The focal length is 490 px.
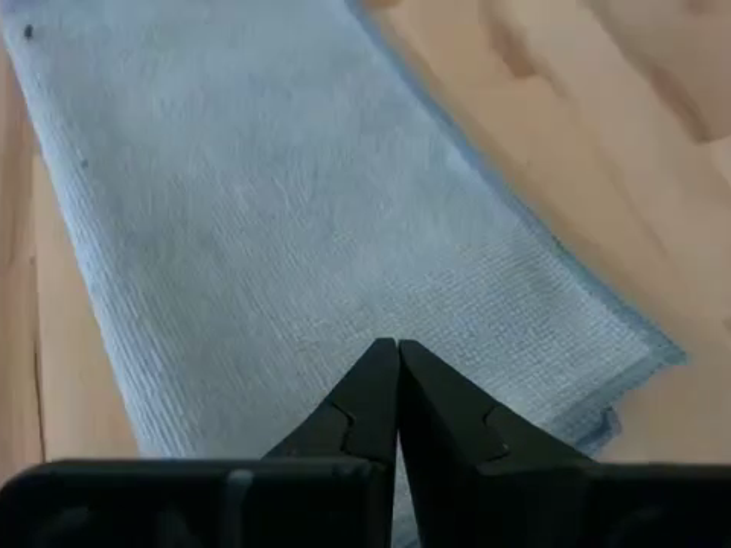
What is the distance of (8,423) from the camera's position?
0.150 meters

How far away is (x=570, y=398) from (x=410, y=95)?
0.452ft

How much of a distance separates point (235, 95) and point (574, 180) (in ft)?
0.477

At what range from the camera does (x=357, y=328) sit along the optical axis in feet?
0.548

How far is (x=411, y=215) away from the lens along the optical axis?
0.187 m

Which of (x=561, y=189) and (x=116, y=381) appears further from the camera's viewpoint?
(x=561, y=189)

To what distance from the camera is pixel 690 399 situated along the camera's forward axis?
16.0 cm

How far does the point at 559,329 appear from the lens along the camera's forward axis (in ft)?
0.555

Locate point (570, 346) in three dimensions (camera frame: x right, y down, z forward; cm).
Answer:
(6.9, 2.4, 16.7)

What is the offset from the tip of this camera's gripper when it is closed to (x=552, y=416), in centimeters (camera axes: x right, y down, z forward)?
(5.0, 2.5, 4.7)

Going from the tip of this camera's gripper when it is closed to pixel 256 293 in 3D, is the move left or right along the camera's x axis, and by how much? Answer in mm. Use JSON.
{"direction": "left", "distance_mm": 47}

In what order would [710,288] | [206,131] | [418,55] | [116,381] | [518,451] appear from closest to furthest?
[518,451]
[116,381]
[710,288]
[206,131]
[418,55]

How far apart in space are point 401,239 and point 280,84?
92mm

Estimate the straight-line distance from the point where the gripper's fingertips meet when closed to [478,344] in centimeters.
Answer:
6.4

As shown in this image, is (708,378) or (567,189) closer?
(708,378)

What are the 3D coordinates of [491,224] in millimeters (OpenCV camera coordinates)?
(47, -19, 187)

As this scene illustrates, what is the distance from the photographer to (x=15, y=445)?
0.147m

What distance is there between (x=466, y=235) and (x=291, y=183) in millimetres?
70

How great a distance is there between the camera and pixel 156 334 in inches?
6.47

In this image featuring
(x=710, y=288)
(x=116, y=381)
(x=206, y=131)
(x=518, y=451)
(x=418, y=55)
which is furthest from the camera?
(x=418, y=55)

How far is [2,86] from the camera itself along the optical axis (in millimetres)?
211

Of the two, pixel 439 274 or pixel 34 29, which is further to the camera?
pixel 34 29

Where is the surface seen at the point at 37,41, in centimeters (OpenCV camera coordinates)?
(-15.1, -10.7, 22.3)

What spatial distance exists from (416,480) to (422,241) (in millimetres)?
110

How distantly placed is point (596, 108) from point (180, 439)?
0.209m

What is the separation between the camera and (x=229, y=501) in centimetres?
3.4

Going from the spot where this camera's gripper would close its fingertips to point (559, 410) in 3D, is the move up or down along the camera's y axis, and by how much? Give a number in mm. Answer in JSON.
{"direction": "down", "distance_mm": 23}
